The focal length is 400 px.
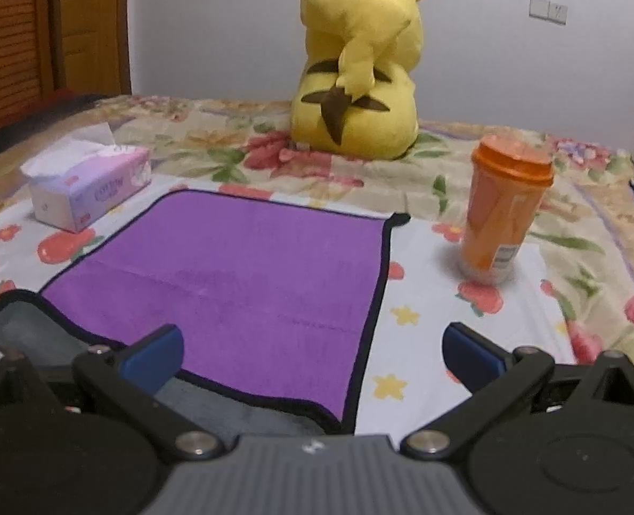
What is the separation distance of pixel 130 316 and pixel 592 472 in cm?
32.3

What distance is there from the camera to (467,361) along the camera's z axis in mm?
113

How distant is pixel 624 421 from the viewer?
0.168 feet

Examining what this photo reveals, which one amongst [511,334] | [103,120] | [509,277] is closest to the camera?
[511,334]

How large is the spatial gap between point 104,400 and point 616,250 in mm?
636

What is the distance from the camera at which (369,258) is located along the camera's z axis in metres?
0.396

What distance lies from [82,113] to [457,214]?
0.875m

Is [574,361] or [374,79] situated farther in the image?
[374,79]

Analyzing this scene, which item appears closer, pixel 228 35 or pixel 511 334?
pixel 511 334

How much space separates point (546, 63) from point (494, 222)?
1466mm

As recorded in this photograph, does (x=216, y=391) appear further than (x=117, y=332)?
No

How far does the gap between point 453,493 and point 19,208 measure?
597mm

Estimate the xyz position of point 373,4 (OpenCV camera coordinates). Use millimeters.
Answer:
(92, -404, 534)

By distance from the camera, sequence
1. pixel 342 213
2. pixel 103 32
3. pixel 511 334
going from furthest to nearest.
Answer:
1. pixel 103 32
2. pixel 342 213
3. pixel 511 334

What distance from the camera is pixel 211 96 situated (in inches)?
69.24

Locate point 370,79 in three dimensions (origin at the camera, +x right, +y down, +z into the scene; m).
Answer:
(0.088, -0.292, 0.598)

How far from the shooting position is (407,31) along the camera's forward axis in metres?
0.613

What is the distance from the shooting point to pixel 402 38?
616mm

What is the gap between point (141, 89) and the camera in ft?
5.985

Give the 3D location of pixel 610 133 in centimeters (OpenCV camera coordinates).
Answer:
(132.7, -53.7, 134.9)

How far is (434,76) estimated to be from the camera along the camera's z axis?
4.841ft

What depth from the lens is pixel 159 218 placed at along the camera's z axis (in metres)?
0.438

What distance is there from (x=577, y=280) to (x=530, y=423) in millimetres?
439
